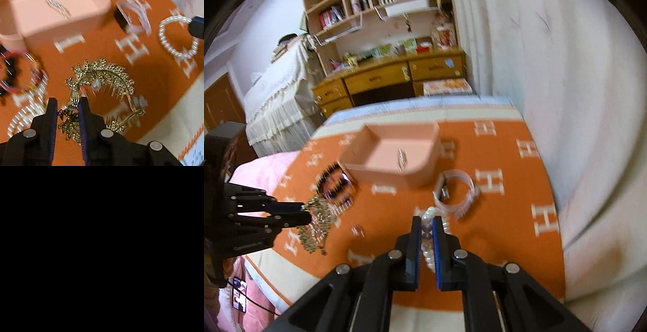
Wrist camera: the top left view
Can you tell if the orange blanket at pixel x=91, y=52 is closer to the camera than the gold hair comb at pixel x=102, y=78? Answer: No
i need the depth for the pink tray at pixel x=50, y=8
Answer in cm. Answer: 24.8 cm
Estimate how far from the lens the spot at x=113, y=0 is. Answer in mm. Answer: 288 mm
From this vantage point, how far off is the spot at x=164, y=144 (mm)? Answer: 221 mm
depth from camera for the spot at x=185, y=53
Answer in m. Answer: 0.281 m
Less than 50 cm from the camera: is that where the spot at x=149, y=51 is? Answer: Yes
